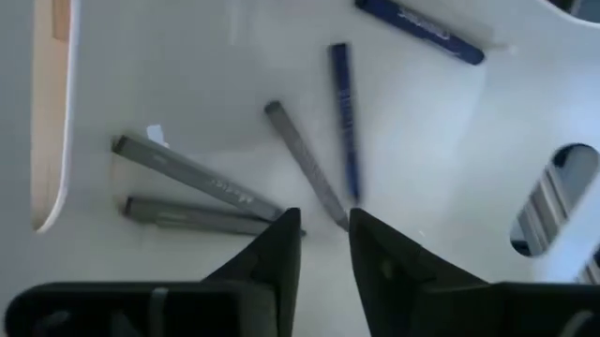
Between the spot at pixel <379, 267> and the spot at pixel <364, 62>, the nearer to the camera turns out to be the spot at pixel <379, 267>.
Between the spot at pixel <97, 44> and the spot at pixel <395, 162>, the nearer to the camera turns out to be the spot at pixel <97, 44>.
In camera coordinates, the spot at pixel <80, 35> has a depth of 4.1in.
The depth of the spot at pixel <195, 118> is 5.0in.
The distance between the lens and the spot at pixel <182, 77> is 4.7in.
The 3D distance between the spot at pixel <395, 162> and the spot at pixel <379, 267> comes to 3.5in.
